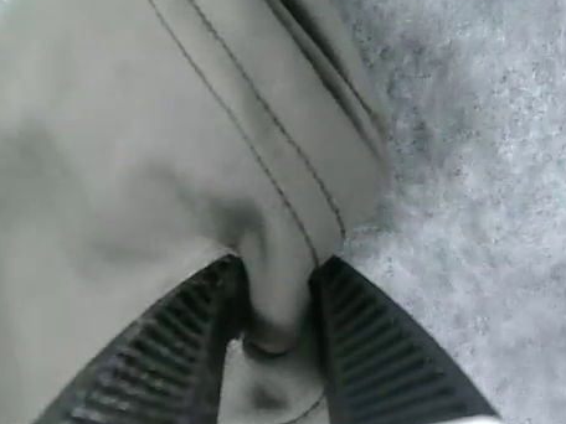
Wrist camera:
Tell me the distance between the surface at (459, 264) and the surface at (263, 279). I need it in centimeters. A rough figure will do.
~7 cm

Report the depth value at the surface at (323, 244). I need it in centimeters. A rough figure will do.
That's 13 cm.

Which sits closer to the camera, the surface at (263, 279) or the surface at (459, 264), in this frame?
The surface at (263, 279) is closer.

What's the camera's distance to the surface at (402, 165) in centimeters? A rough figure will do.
16 cm from the camera.

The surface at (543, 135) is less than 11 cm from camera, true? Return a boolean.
false

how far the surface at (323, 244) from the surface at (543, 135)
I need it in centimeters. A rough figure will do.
Around 7 cm, point to point.

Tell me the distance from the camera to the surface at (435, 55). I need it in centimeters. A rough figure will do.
Looks like 15 cm.

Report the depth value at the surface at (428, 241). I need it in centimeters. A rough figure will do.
Estimated at 17 cm.

